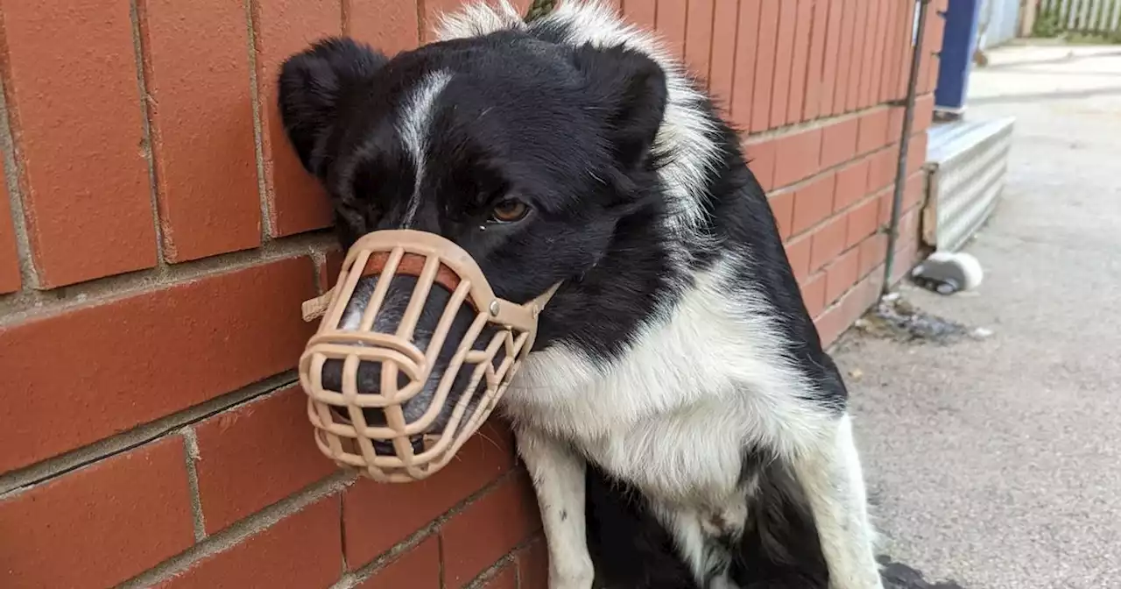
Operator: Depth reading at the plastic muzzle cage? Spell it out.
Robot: Six hundred thirty-one millimetres.
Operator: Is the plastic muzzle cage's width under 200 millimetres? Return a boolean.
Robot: True
